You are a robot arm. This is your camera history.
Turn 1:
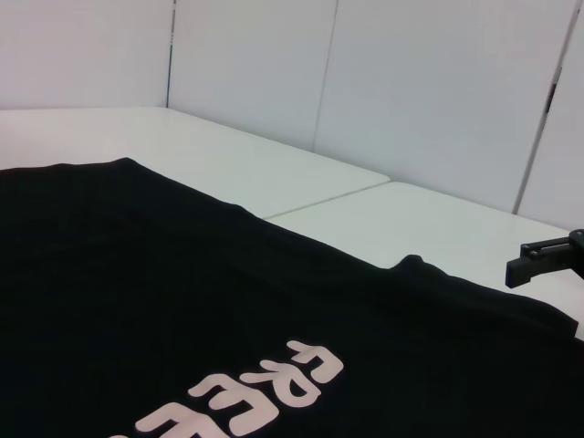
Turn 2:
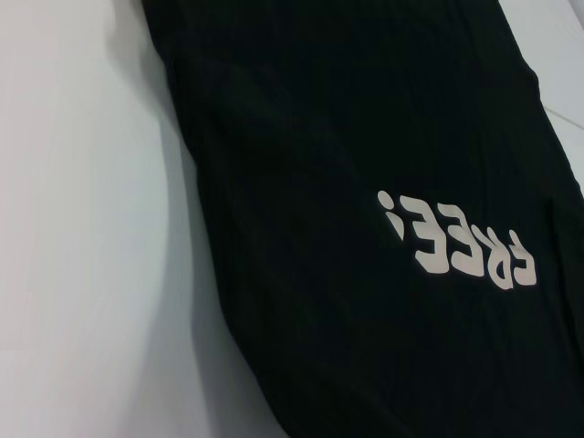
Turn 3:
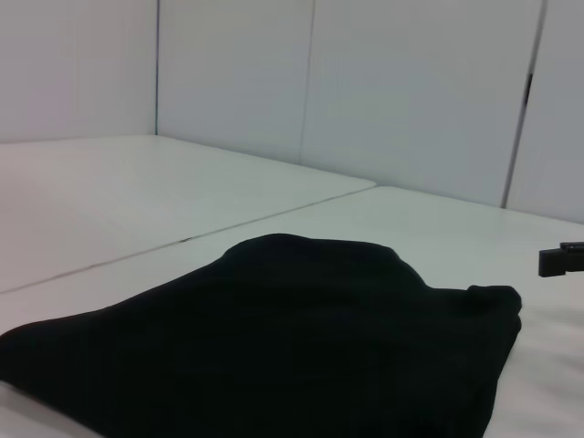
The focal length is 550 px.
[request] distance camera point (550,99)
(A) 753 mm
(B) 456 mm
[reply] A
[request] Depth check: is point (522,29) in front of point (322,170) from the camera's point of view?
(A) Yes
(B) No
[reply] A
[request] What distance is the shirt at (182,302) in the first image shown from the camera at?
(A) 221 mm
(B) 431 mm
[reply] B
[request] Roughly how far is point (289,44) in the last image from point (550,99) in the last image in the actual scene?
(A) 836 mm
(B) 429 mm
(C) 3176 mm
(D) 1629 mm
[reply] B
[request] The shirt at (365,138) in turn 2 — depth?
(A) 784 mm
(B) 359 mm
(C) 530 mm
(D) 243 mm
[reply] B
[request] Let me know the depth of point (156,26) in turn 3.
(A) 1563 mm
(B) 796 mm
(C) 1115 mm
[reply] C
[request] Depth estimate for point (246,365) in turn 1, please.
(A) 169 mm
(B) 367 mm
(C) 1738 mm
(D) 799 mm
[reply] B
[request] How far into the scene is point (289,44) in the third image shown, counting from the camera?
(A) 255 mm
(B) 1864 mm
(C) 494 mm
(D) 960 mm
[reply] D
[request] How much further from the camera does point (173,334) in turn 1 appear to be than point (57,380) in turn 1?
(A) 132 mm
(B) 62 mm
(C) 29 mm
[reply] B
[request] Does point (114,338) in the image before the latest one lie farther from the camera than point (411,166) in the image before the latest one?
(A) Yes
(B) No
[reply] B
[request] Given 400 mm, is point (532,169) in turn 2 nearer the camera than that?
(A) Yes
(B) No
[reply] B
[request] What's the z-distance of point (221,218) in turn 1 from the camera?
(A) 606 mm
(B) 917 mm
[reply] A
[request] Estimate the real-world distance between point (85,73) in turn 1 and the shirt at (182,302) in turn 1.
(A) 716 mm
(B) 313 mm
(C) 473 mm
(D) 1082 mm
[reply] A
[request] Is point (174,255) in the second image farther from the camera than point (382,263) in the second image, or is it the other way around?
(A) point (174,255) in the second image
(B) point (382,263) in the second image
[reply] B
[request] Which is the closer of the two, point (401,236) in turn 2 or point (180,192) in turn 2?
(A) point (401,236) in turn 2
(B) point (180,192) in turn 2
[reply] B
